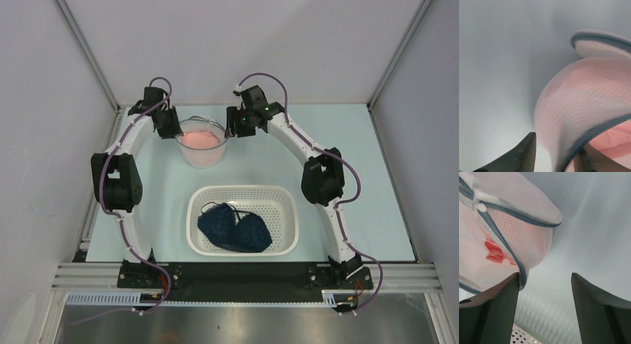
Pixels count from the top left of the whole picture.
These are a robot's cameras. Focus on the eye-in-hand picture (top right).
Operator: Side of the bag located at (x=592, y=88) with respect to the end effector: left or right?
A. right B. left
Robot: A.
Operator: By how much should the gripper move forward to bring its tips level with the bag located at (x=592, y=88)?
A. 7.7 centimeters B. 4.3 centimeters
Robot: B.
